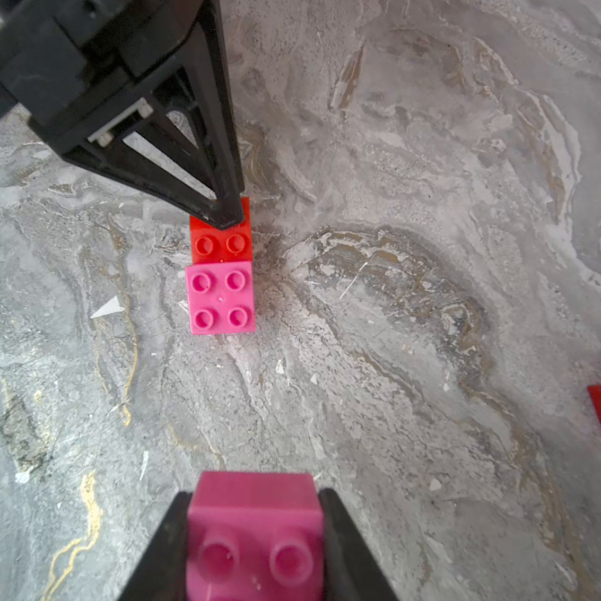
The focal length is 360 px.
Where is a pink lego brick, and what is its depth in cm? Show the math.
Pixel: (219, 283)
Endpoints: (188, 299), (253, 296)
Size in the image = √((253 − 188)² + (299 − 296)²) = 65 px
True size ≈ 3.1 cm
Distance from the camera = focal length × true size ÷ size in the image = 360 × 3.1 ÷ 65 = 17.2 cm
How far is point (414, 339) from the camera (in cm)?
19.8
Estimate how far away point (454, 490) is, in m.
0.181
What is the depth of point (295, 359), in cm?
19.9
